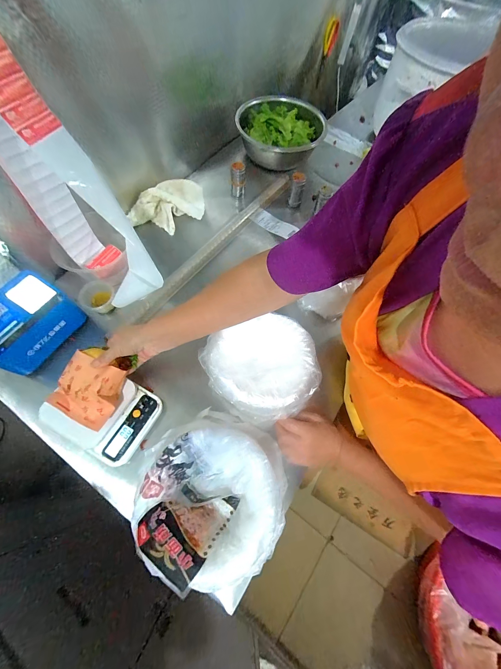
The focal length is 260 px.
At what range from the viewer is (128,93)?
615 millimetres

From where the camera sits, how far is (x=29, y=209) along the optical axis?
495 millimetres

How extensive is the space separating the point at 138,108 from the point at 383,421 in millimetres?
920

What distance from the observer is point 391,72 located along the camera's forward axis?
78.7cm

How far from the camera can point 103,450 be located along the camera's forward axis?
456mm

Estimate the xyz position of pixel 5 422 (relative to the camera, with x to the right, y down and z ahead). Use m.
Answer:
(-0.633, 0.229, 0.670)

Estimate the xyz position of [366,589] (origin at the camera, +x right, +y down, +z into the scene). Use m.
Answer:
(0.475, 1.041, 1.056)

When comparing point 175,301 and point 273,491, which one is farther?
point 175,301

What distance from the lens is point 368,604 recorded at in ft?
3.391

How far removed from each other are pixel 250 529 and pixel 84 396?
33.2cm

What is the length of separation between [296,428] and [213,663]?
956 mm

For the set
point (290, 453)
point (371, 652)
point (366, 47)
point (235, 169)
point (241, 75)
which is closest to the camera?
point (290, 453)

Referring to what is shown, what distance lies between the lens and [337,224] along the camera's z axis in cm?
26.0

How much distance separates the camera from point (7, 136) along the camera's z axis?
0.407m

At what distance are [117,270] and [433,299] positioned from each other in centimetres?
58.8

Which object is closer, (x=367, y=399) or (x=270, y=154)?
(x=367, y=399)

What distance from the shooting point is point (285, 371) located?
17.20 inches

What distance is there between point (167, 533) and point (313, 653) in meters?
1.106

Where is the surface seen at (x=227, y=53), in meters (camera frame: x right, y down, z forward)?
(-0.060, -0.742, 0.686)

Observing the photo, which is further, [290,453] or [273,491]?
[290,453]

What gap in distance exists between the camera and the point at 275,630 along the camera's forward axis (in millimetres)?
945

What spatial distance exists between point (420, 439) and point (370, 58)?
1.901 metres

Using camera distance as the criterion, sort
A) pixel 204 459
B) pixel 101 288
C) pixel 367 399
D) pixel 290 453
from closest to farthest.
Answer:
pixel 367 399 < pixel 204 459 < pixel 290 453 < pixel 101 288
